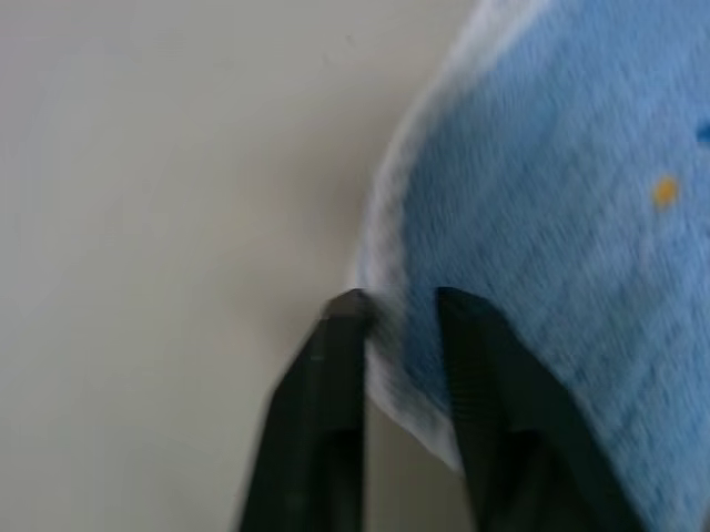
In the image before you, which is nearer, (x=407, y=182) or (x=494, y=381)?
(x=494, y=381)

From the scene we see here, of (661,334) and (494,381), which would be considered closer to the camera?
(494,381)

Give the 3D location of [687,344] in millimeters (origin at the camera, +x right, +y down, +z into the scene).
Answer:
(72, 17, 93)

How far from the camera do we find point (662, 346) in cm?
9.4

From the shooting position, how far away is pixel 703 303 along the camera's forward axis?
9.5cm

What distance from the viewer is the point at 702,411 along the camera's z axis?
8.9 cm

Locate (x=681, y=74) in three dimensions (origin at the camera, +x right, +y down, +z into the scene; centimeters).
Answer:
(8.6, -5.1, 11.3)

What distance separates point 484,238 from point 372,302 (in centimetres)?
3.5

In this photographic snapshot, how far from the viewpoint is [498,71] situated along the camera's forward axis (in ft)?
0.391

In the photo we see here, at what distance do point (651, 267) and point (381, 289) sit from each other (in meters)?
0.064

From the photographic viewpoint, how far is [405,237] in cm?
10.5

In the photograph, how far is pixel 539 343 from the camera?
0.098 m

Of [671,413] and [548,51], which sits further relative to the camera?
[548,51]

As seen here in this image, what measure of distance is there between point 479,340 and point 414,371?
0.95 inches

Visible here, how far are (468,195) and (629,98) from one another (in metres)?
0.052

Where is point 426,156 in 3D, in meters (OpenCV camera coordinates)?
(0.018, -0.029, 0.112)

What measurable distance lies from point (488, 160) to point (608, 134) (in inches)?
1.27

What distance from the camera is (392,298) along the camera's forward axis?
94mm

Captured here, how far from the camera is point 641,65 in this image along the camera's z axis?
0.116 m

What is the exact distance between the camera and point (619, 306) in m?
0.099

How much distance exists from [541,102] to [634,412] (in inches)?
3.15
